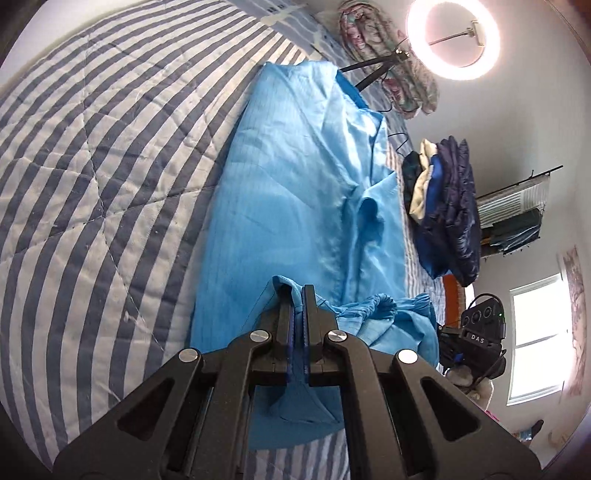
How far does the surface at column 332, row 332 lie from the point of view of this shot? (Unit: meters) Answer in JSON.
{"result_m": 0.082}

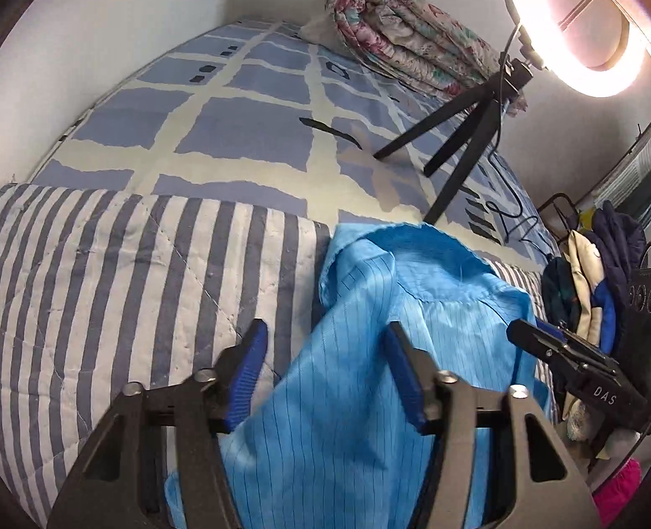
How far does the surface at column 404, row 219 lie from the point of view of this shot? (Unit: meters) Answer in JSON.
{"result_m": 0.229}

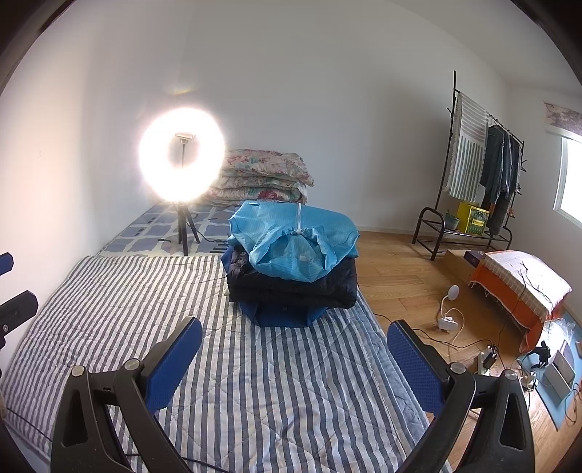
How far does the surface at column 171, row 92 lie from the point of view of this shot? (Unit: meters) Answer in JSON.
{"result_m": 1.073}

